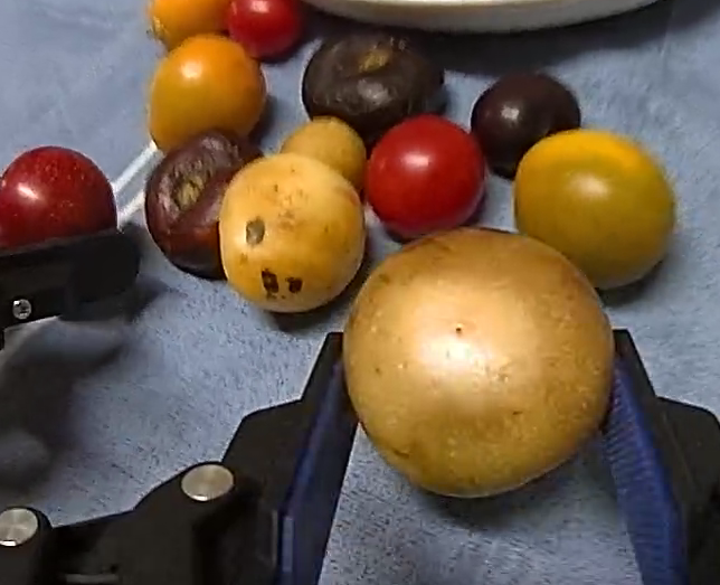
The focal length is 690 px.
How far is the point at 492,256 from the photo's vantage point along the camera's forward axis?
10.6cm

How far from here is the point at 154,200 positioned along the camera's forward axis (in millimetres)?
194

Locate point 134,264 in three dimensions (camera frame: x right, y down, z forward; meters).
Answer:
(-0.061, -0.006, 0.179)

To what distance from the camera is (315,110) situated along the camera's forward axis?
20.5cm

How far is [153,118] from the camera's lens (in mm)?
212

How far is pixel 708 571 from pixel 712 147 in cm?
14.5

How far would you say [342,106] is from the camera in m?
0.199

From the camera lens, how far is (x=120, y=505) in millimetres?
160

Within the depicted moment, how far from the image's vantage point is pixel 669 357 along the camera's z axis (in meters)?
0.149

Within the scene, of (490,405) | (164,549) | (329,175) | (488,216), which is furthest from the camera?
(488,216)

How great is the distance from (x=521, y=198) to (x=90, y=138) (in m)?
0.174

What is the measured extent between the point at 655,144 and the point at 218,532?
0.525ft

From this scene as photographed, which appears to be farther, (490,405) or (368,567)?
(368,567)

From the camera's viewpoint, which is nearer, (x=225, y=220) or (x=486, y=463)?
(x=486, y=463)

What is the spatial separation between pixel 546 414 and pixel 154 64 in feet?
0.761

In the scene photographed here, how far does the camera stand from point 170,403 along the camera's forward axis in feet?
0.574

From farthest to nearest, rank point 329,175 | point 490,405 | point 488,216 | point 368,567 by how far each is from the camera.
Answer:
point 488,216 → point 329,175 → point 368,567 → point 490,405

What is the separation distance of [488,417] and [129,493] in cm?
10.5

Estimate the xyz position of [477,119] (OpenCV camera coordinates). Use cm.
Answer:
(3.3, -4.9, 18.7)

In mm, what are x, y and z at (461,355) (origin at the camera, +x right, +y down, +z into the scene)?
(14, 9, 99)

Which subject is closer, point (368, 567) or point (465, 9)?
point (368, 567)

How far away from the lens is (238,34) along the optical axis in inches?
9.58

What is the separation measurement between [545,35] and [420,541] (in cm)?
17.1
